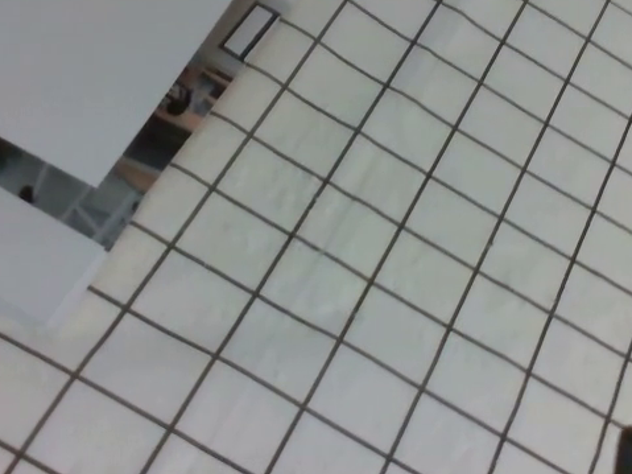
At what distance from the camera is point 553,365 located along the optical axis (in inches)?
16.12

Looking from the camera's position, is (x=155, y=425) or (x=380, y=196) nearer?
(x=155, y=425)

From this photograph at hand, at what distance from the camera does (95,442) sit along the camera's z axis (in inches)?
13.46

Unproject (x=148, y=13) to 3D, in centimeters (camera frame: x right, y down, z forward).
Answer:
(-8.3, -11.0, 41.0)

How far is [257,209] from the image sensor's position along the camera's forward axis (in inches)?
16.02

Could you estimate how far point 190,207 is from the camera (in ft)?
1.305

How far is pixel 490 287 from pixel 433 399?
0.237ft

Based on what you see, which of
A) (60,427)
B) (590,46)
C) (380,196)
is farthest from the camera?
(590,46)

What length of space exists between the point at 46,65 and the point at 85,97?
0.076 feet

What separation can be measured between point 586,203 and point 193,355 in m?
0.243

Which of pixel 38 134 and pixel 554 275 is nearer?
pixel 38 134

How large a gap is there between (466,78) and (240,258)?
0.598 ft

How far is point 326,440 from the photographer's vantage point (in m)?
0.365

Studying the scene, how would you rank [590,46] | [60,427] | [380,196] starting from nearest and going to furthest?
[60,427]
[380,196]
[590,46]

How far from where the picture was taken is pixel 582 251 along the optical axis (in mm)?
445

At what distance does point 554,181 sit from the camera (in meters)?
0.460

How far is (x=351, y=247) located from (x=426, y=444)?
10.5cm

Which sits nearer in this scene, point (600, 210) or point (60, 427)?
point (60, 427)

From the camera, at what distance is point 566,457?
0.389m

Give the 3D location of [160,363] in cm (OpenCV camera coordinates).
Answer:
(-7.0, 5.7, 36.2)

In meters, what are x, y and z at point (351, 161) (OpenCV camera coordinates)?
(0.019, -0.040, 0.432)

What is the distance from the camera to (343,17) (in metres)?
0.470

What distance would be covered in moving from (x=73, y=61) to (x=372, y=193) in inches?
6.30
